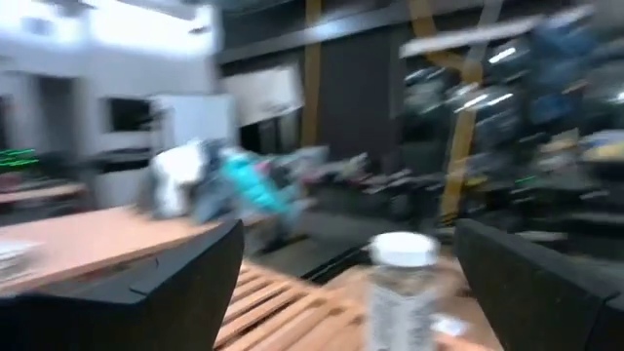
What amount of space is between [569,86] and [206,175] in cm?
142.7

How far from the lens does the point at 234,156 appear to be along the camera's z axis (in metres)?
1.498

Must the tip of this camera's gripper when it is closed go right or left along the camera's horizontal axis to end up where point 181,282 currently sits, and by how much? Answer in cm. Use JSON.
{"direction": "left", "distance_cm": 3.9}

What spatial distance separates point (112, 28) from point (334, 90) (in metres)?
2.399

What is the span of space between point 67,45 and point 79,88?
1.370 ft

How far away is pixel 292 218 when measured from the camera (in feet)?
5.163

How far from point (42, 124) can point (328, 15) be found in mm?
2860

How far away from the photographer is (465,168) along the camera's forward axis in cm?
110.2

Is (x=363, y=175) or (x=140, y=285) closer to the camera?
(x=140, y=285)

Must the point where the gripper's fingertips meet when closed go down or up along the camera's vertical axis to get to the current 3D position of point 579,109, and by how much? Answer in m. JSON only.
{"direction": "up", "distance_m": 0.248}

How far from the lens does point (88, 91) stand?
303.5 centimetres

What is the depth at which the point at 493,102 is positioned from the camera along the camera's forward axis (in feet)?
3.686

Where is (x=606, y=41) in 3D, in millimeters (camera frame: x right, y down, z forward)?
(925, -436, 992)

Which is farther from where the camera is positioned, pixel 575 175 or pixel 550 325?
pixel 575 175

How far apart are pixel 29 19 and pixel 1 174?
137.8 centimetres

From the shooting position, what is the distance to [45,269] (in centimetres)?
91.5

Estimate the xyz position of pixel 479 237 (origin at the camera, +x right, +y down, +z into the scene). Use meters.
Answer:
(0.048, 0.017, 0.091)

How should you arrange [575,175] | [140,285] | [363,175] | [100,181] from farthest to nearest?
[100,181] > [363,175] > [575,175] > [140,285]

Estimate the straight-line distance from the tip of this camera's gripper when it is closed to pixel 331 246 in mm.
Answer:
3145

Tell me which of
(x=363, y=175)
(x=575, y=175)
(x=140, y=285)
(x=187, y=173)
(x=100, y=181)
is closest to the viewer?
(x=140, y=285)

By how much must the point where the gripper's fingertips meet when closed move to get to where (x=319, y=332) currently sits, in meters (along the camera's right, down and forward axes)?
(-0.006, 0.140, 0.214)

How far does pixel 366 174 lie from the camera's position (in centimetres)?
252.0

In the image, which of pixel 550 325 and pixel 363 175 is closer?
pixel 550 325

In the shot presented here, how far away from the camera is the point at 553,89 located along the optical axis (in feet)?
3.417

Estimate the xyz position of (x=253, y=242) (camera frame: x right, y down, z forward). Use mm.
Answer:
(-607, 630, 3140)

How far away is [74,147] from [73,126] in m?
0.203

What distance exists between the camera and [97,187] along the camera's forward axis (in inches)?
115.65
